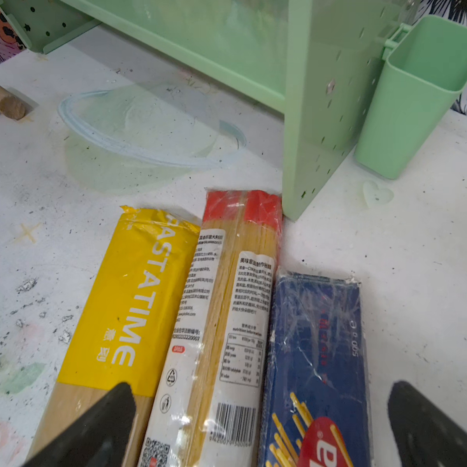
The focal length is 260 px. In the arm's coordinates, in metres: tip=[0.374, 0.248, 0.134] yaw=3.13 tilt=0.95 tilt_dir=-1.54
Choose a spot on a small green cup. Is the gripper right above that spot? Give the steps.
Small green cup: pixel (433, 60)
Spot straight below the gripper: (265, 395)
Error right in the image: about 0.165 m
Error up in the image: about 0.261 m
Image right, in the arm's axes = (cos(yaw), sin(yaw)) = (cos(3.13), sin(3.13)) = (-1.000, 0.012)
Image up, in the arm's axes = (-sin(yaw), cos(yaw)) = (-0.012, -1.000)
Move = error right * image right + error up * image up = 0.165 * (-1.000, 0.012) + 0.261 * (-0.012, -1.000) = (-0.168, -0.259) m
New position = tip + move = (0.374, 0.248) + (-0.168, -0.259) = (0.206, -0.011) m
Length of the move = sqrt((-0.168)^2 + (-0.259)^2) = 0.309 m
Lined up (within 0.02 m)? 0.309 >= 0.02, so no
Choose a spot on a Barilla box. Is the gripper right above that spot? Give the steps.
Barilla box: pixel (316, 417)
Spot straight below the gripper: (265, 395)
Error right in the image: about 0.032 m
Error up in the image: about -0.012 m
Image right, in the arm's axes = (cos(yaw), sin(yaw)) = (cos(3.13), sin(3.13)) = (-1.000, 0.012)
Image up, in the arm's axes = (-sin(yaw), cos(yaw)) = (-0.012, -1.000)
Move = error right * image right + error up * image up = 0.032 * (-1.000, 0.012) + (-0.012) * (-0.012, -1.000) = (-0.032, 0.012) m
New position = tip + move = (0.374, 0.248) + (-0.032, 0.012) = (0.342, 0.260) m
Length of the move = sqrt((-0.032)^2 + 0.012^2) = 0.034 m
Lined up (within 0.02 m)? 0.034 >= 0.02, so no
